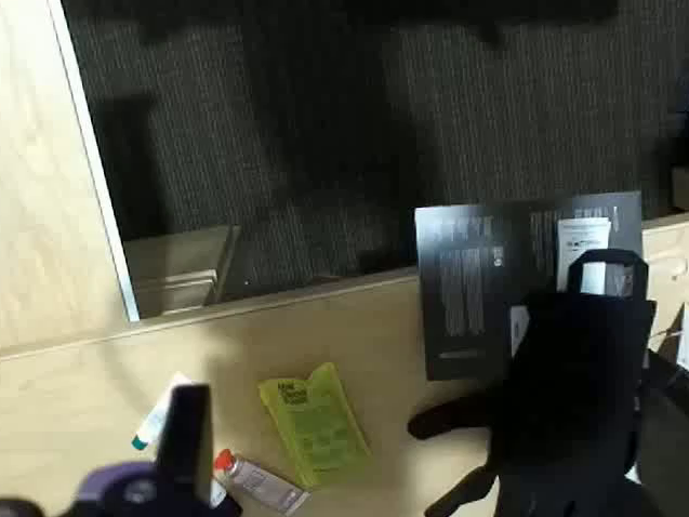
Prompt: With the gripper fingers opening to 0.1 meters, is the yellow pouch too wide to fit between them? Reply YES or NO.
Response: NO

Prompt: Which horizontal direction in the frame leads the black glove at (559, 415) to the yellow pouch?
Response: left

